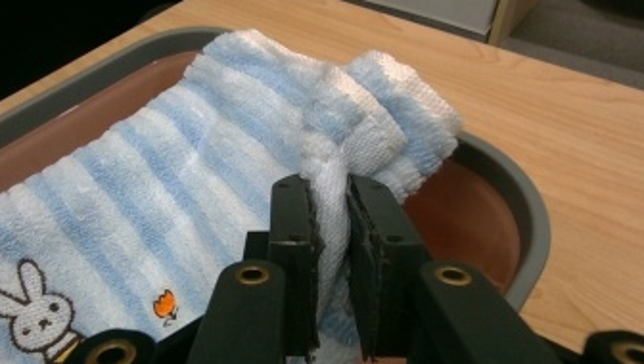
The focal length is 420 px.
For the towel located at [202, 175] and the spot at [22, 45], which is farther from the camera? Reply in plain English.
The spot at [22, 45] lies farther out.
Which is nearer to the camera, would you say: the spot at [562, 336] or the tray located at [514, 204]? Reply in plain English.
The closer one is the tray located at [514, 204].
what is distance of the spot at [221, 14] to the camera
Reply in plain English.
The camera is 396 millimetres from the spot at [221, 14].
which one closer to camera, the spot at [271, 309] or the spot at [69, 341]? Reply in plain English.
The spot at [271, 309] is nearer.
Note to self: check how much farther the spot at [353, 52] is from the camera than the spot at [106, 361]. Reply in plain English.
The spot at [353, 52] is farther by 287 millimetres.
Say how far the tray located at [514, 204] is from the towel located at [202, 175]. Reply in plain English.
Close to 104 millimetres.
